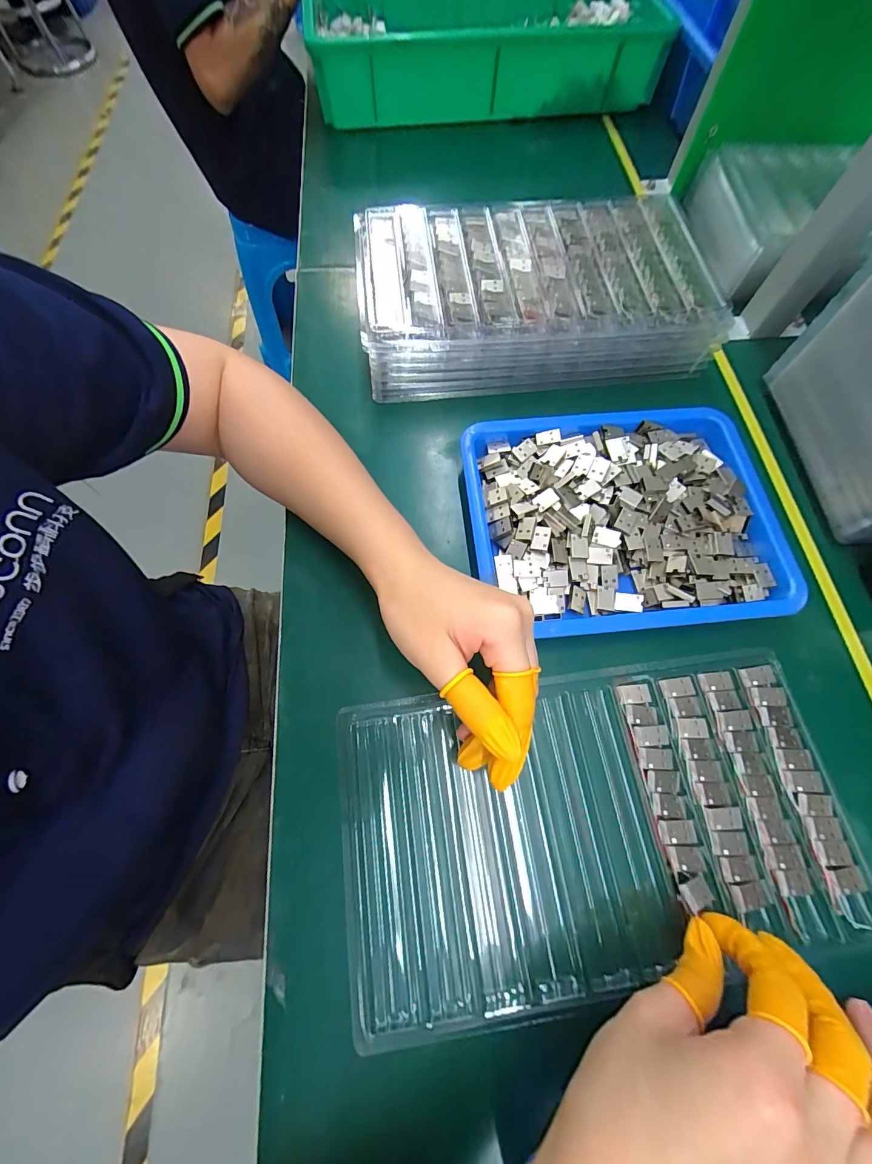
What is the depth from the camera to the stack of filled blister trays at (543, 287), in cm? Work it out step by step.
Opposite edges: (360, 335), (728, 304)
Real size parallel to the image plane ≈ 33.7 cm
Apparent size = √((728 - 360)² + (335 - 304)²) = 369 px
Focal length ≈ 410 px
Distance = focal length × real size / apparent size = 410 × 33.7 / 369 = 37.4 cm
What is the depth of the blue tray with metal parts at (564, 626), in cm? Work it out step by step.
Opposite edges: (467, 542), (789, 542)
Real size parallel to the image plane ≈ 23.9 cm
Apparent size = 789 - 467 = 322 px
Distance = focal length × real size / apparent size = 410 × 23.9 / 322 = 30.4 cm
